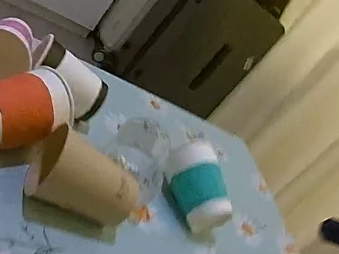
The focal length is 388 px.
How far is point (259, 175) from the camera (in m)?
0.705
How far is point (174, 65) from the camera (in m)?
1.353
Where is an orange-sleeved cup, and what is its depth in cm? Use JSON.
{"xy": [14, 117], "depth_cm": 32.2}
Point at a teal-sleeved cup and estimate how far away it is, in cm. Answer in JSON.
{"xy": [199, 189], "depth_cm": 43.6}
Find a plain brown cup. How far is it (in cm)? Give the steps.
Pixel: (86, 183)
Edges: (37, 152), (125, 218)
Apparent span = sqrt((125 - 37)**2 + (218 - 152)**2) = 110 px
Real span ~ 9.9 cm
Depth = focal length * real span / apparent span = 388 * 9.9 / 110 = 34.9 cm
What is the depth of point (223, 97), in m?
1.477
